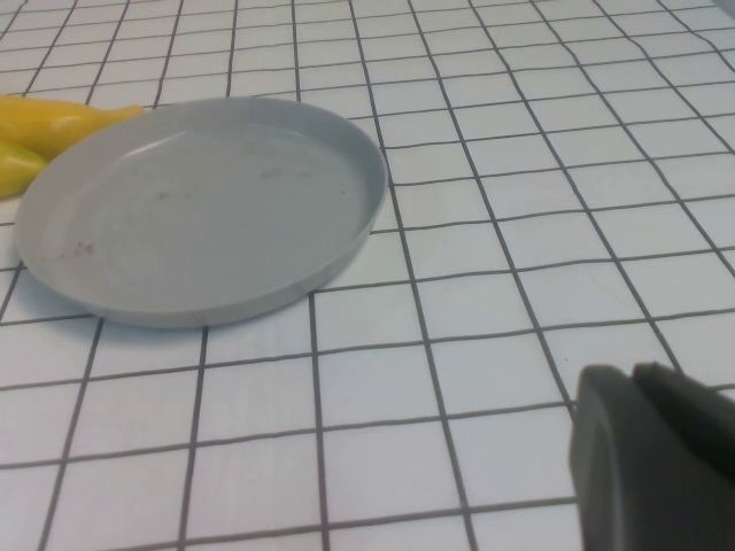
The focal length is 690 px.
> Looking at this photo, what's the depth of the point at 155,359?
30.3 centimetres.
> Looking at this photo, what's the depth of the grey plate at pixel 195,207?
38.2 centimetres.
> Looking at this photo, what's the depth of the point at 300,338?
30.9 centimetres.
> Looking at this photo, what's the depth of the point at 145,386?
29.2 centimetres.
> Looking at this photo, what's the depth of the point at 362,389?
28.5 centimetres.
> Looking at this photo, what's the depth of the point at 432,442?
26.5 centimetres.
